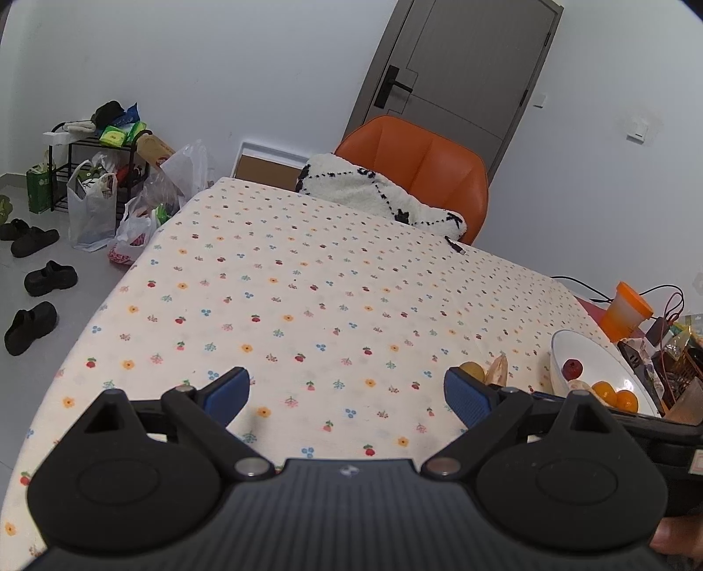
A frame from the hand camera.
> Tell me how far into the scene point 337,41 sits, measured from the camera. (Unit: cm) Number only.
121.3
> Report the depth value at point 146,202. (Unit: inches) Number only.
51.9
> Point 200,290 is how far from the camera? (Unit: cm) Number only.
23.5
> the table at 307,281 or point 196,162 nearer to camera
table at 307,281
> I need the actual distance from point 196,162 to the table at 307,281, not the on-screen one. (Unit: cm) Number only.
128.9
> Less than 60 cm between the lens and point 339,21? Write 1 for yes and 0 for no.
0
